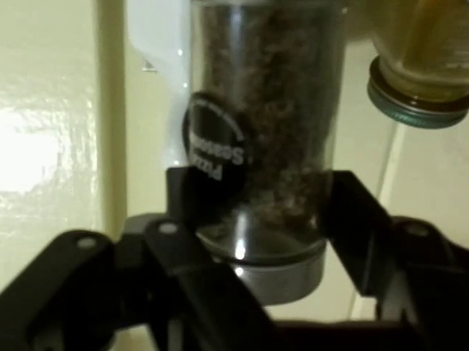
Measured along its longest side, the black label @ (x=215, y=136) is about 2.8 centimeters.
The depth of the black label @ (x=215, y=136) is 14.0 centimeters.
